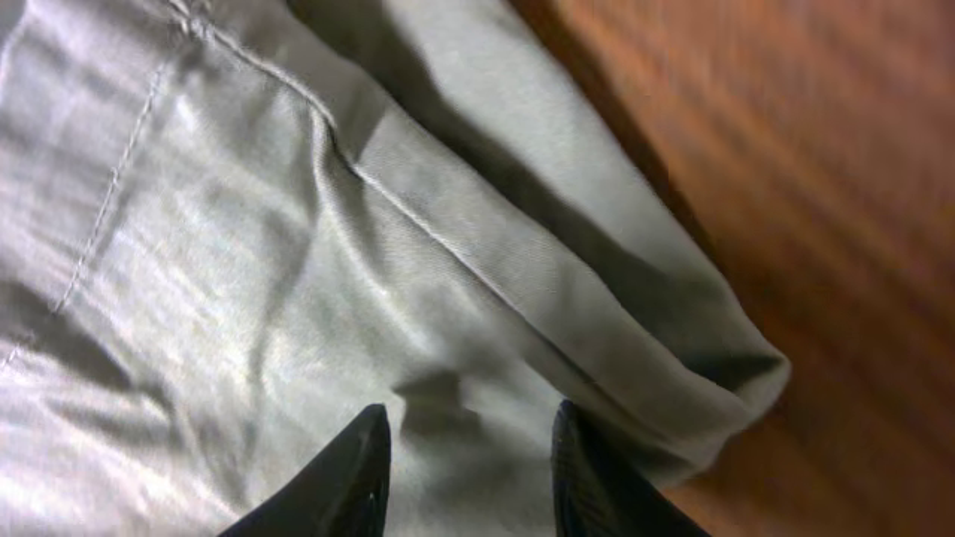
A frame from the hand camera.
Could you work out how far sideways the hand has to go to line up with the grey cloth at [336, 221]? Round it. left by 0.03 meters
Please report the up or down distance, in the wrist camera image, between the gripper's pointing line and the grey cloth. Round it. up by 0.04 meters
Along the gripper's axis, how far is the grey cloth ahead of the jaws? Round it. about 0.03 meters
